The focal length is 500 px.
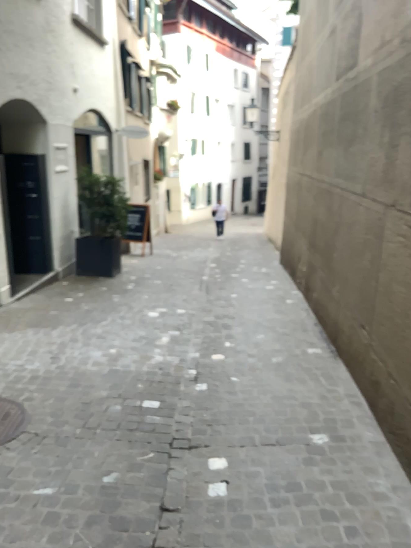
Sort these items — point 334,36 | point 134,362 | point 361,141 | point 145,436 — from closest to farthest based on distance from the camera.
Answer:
point 145,436, point 361,141, point 134,362, point 334,36

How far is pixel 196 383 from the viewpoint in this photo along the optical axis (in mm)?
3634

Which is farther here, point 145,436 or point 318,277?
point 318,277

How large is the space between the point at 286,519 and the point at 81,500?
0.92m

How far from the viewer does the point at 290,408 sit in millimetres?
3206

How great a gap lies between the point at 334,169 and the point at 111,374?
255 centimetres

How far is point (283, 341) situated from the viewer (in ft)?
14.9

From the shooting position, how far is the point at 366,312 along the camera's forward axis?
334 cm

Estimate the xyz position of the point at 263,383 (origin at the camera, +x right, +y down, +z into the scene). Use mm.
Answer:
(420, 801, 3621)

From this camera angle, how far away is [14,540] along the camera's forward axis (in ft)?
6.51

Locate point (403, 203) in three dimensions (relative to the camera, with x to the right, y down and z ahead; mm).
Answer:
(1045, -369, 2614)

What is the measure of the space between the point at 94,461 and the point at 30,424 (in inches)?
24.3

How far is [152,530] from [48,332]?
285cm

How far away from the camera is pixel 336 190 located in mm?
4254

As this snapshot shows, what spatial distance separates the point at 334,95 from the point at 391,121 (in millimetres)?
1656

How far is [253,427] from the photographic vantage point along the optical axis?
2.99 meters

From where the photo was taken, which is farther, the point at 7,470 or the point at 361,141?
the point at 361,141

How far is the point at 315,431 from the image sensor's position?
2.90m

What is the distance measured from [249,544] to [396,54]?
2.69 metres

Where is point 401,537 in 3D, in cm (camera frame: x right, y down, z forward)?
(80, 108, 203)

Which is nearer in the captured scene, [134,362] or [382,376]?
[382,376]

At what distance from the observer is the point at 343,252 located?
12.5ft

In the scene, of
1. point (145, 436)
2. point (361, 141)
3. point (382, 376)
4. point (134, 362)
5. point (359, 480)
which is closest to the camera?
point (359, 480)
